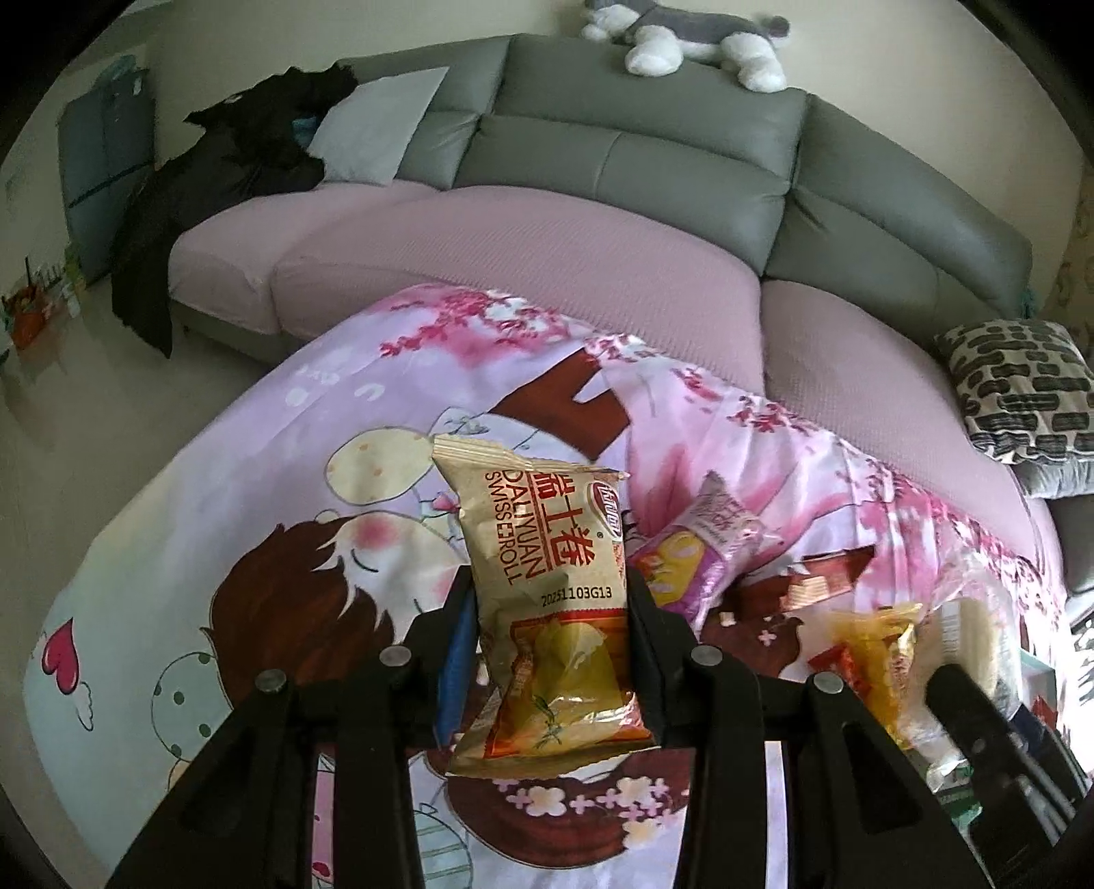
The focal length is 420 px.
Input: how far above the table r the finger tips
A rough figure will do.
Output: 7 centimeters
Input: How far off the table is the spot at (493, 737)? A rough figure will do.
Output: 8 centimeters
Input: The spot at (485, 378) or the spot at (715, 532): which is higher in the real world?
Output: the spot at (715, 532)
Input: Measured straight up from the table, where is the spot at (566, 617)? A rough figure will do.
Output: 10 centimeters
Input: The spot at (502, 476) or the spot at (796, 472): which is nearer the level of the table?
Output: the spot at (796, 472)
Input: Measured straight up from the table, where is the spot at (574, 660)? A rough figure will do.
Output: 10 centimeters
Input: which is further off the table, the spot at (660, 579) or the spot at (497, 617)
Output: the spot at (497, 617)
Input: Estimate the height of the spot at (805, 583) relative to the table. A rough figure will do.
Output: 3 centimeters
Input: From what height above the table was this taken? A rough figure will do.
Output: 19 centimeters
